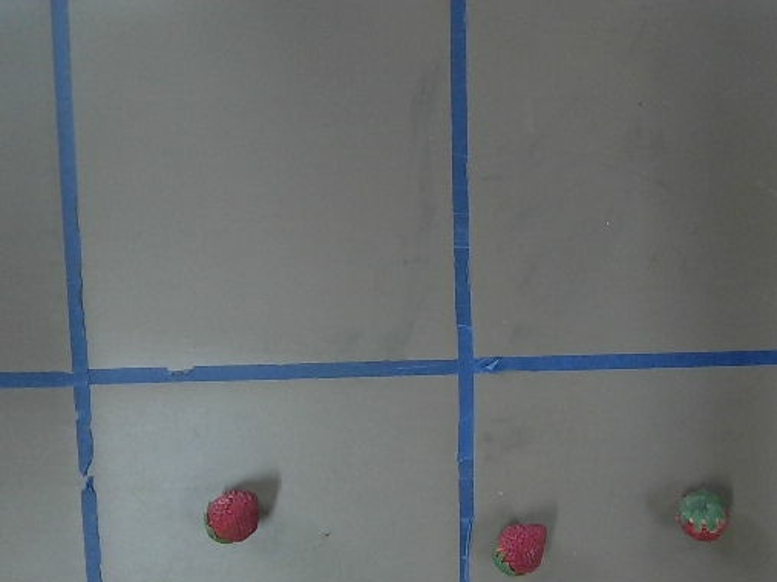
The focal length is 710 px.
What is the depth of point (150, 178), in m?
0.438
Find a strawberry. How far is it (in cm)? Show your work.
Position in the image: (518, 555)
Edge pixels: (519, 524), (519, 575)
Span in the image = 575 - 524 = 51 px
Actual span ~ 3.1 cm
Distance from the camera = focal length * actual span / span in the image = 710 * 3.1 / 51 = 43.2 cm
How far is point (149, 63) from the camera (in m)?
0.430
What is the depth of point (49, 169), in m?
0.434
